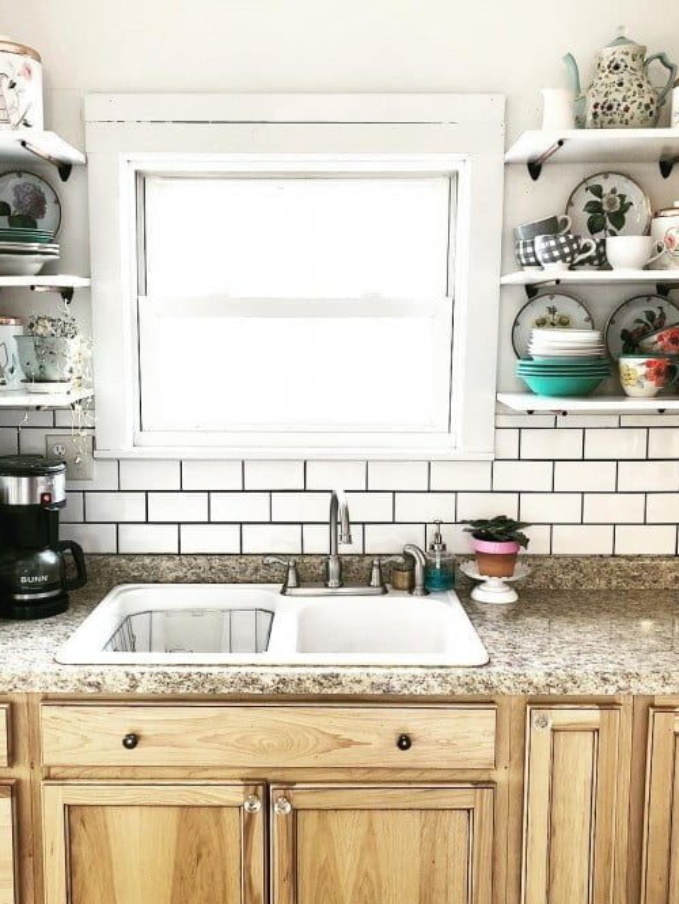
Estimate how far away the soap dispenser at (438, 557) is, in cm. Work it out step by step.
Edge pixels: (439, 522), (439, 592)
Real span ~ 17.4 cm
Span in pixels = 592 - 522 = 70 px
Focal length ~ 1120 px
Depth = focal length * real span / span in pixels = 1120 * 17.4 / 70 = 278.4 cm
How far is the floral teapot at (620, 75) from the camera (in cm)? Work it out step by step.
Edge pixels: (567, 68), (676, 68)
Real span ~ 24.6 cm
Span in pixels = 676 - 567 = 109 px
Depth = focal length * real span / span in pixels = 1120 * 24.6 / 109 = 252.8 cm
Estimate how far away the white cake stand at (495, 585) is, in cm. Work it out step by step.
Edge pixels: (460, 569), (530, 570)
Real span ~ 16.9 cm
Span in pixels = sqrt((530 - 460)**2 + (570 - 569)**2) = 70 px
Depth = focal length * real span / span in pixels = 1120 * 16.9 / 70 = 270.4 cm
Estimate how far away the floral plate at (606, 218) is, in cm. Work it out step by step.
Edge pixels: (593, 174), (640, 237)
Real span ~ 19.1 cm
Span in pixels = sqrt((640 - 593)**2 + (237 - 174)**2) = 79 px
Depth = focal length * real span / span in pixels = 1120 * 19.1 / 79 = 270.8 cm
